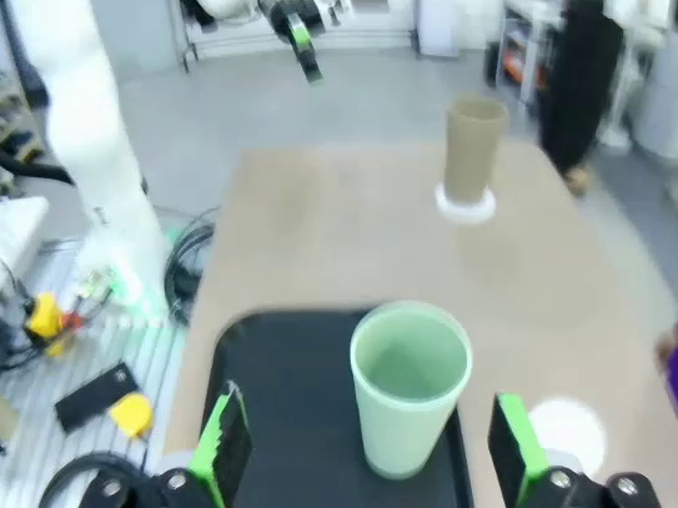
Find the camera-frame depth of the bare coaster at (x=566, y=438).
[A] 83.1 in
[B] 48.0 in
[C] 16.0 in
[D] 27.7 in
[C] 16.0 in
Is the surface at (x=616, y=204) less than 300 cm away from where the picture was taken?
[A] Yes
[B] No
[A] Yes
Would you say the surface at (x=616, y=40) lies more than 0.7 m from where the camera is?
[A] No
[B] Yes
[B] Yes
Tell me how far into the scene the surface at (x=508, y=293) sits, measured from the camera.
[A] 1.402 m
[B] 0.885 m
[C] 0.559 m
[C] 0.559 m
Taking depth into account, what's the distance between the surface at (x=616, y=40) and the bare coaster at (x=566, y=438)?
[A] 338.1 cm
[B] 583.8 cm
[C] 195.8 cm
[C] 195.8 cm
